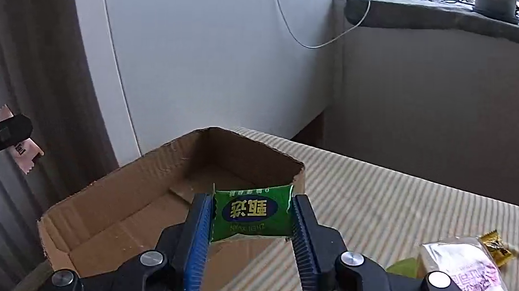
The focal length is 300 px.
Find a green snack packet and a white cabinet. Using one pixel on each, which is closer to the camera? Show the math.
Green snack packet: at (252, 213), depth ≈ 11.4 cm
White cabinet: at (198, 15), depth ≈ 40.7 cm
Compare the depths: 11.4 < 40.7
Closer to the camera: green snack packet
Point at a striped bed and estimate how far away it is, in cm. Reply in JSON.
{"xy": [415, 218], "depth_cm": 29.4}
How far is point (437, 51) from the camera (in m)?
0.60
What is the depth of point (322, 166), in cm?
40.0
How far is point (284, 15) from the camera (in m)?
0.57
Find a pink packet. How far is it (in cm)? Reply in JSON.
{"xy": [23, 153], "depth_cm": 15.2}
